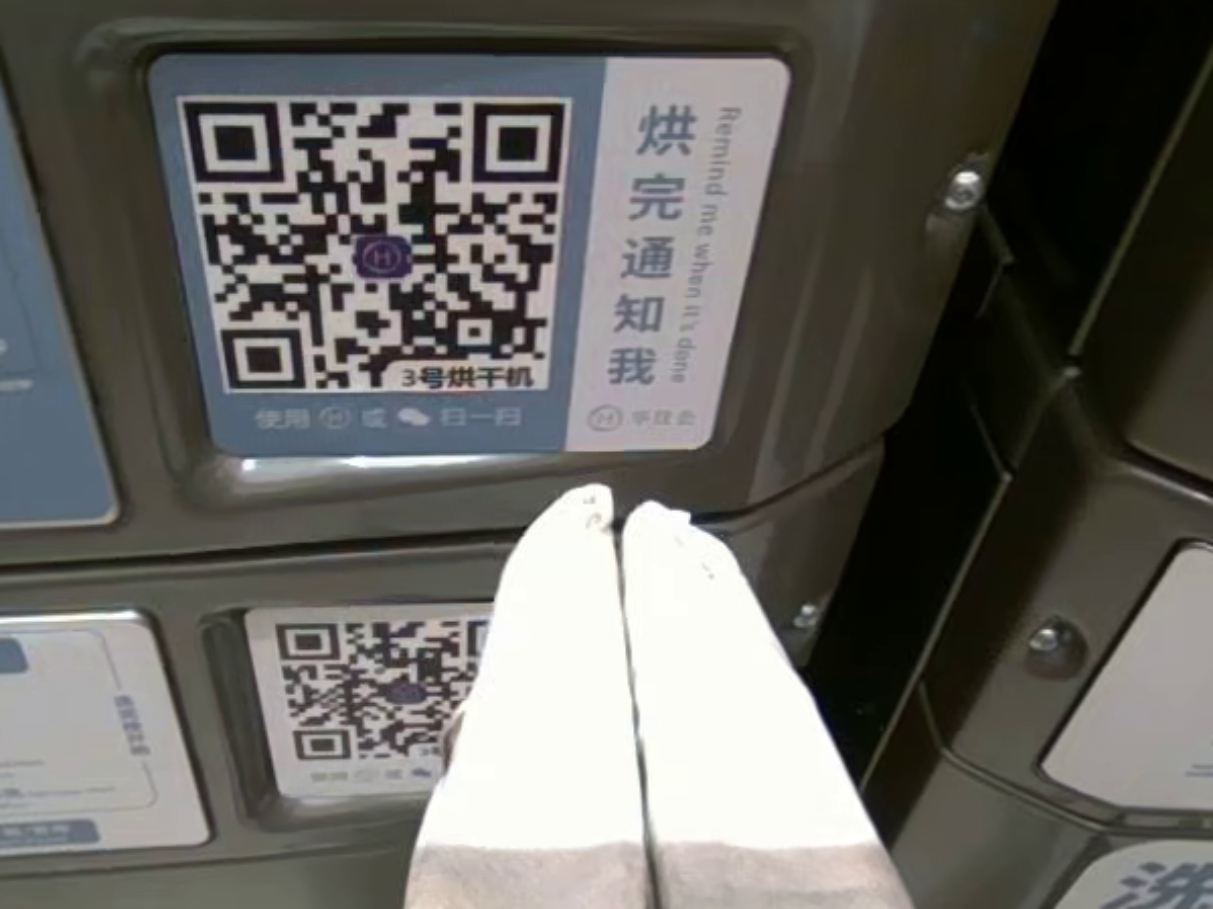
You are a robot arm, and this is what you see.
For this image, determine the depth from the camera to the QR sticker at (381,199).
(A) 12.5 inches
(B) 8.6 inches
(B)
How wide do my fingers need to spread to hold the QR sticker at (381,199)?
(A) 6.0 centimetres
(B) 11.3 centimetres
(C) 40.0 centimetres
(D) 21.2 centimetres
(A)
